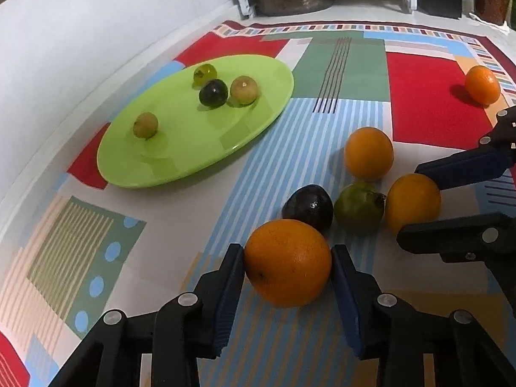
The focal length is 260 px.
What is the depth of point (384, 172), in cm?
15.0
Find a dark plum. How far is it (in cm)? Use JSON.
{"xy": [309, 207], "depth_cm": 13.0}
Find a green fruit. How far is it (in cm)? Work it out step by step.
Location: (359, 208)
Endpoints: (349, 231), (371, 184)
Size in the image = √((371 - 349)² + (231 - 184)²) = 52 px
Actual size ≈ 2.7 cm
Depth = focal length · actual size / size in the image = 260 · 2.7 / 52 = 13.5 cm
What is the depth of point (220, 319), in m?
0.07
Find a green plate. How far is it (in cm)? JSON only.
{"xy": [188, 147], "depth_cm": 21.3}
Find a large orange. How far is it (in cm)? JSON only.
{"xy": [288, 264], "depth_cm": 10.0}
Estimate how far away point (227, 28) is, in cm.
44.8
